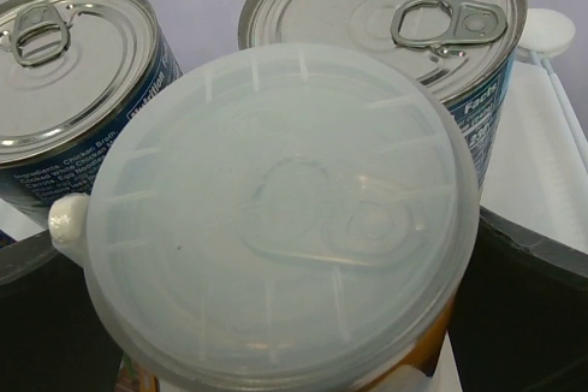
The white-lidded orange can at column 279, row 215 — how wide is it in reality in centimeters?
6.4 cm wide.
